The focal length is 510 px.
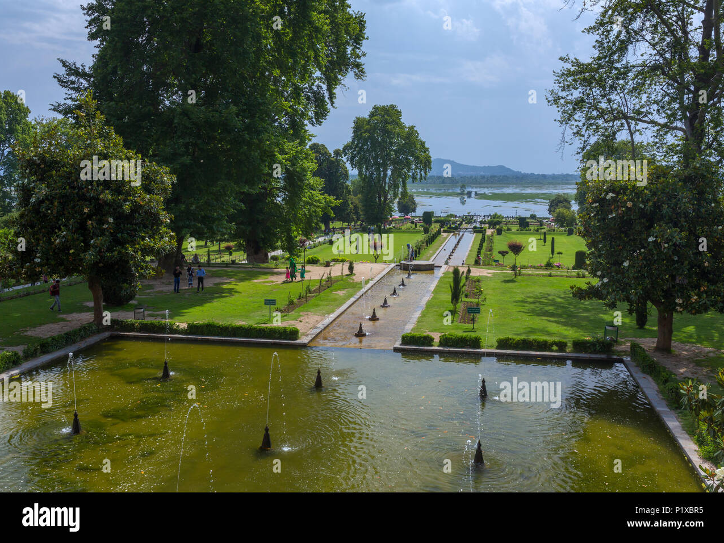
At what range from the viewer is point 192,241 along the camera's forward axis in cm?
3514

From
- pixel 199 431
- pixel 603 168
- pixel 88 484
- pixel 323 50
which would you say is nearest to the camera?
pixel 88 484

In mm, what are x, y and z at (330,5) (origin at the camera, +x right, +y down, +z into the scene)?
(-2371, -20155, 39066)

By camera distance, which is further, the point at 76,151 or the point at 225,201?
the point at 225,201

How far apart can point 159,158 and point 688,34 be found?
2885cm

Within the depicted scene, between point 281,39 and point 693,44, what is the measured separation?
23.9 metres

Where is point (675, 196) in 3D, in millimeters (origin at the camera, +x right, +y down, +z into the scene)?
(9976, -2395, 16358)

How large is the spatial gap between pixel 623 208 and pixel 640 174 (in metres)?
1.50

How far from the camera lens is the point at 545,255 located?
5181 cm

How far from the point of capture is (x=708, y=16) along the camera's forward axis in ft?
86.5

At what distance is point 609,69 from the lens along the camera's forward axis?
2974 centimetres

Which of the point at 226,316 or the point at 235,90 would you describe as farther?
the point at 235,90

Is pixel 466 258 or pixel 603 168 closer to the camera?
pixel 603 168

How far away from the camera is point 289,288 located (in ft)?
99.6

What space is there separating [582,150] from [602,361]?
1886 cm

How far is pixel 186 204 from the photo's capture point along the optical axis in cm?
2853

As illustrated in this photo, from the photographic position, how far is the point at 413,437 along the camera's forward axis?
1206 centimetres

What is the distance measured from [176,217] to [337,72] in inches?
860

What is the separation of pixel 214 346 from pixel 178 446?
8.49 m

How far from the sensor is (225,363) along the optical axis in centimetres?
1762

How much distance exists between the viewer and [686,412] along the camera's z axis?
13330mm

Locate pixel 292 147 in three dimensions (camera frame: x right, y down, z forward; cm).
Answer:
(-506, -906, 3757)

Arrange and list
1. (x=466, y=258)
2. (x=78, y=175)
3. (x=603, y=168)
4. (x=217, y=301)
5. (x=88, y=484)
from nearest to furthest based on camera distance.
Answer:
(x=88, y=484) → (x=78, y=175) → (x=603, y=168) → (x=217, y=301) → (x=466, y=258)
